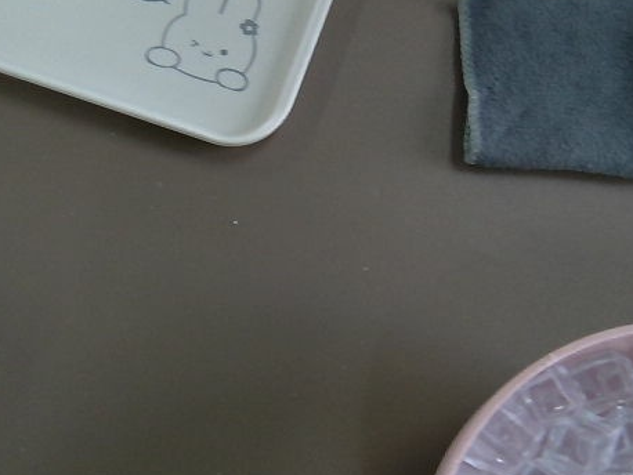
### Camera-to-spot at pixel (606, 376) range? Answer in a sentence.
The distance between the camera and the spot at pixel (606, 376) comes out to 27.1 centimeters.

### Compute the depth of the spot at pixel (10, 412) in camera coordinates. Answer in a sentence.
The spot at pixel (10, 412) lies at roughly 31.6 centimeters from the camera.

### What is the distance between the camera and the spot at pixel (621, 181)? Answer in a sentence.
The spot at pixel (621, 181) appears at a camera distance of 36.6 centimeters.

